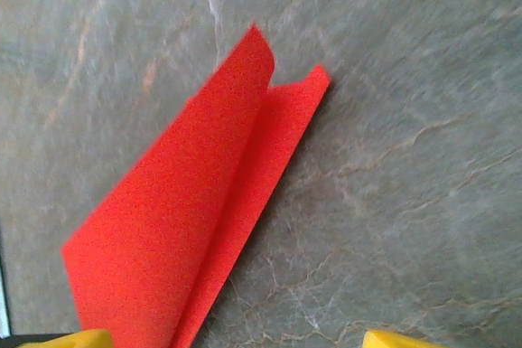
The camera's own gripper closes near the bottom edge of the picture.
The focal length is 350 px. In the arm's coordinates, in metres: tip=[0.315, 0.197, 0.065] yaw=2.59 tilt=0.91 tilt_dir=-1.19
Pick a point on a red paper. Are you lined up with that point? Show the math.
Red paper: pixel (149, 259)
Spot straight below the gripper: (334, 315)
Offset right in the image ≈ -0.048 m
Offset up in the image ≈ 0.020 m
Image right, in the arm's axes = (cos(yaw), sin(yaw)) = (cos(2.59), sin(2.59)) = (-0.852, 0.524)
Image up, in the arm's axes = (-sin(yaw), cos(yaw)) = (-0.524, -0.852)
Move = offset right * image right + offset up * image up = -0.048 * (-0.852, 0.524) + 0.020 * (-0.524, -0.852) = (0.030, -0.042) m
Goal = tip + move = (0.315, 0.197) + (0.030, -0.042) = (0.345, 0.155) m
Distance to move = sqrt(0.030^2 + (-0.042)^2) = 0.052 m
Lined up (within 0.02 m)? 0.052 >= 0.02, so no
